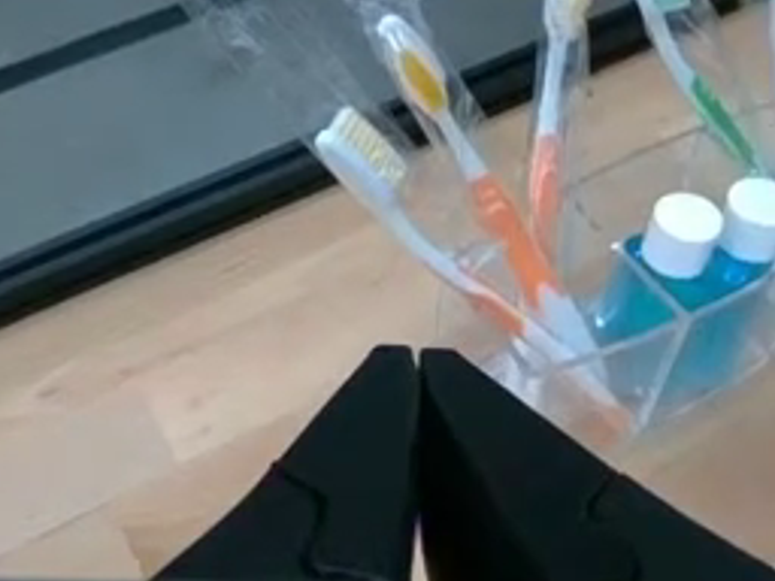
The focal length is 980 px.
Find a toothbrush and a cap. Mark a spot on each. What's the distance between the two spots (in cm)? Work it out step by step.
Toothbrush: at (413, 59), depth ~ 27.4 cm
Cap: at (764, 207), depth ~ 32.9 cm
Offset in the image plane ~ 13.0 cm
Depth offset = 32.9 - 27.4 = 5.5 cm
Straight-line distance = sqrt(offset in the image plane**2 + depth offset**2) = sqrt(13.0**2 + 5.5**2) = 14.1 cm
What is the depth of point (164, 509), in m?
0.366
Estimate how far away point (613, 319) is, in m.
0.351
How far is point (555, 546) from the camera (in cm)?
6.3
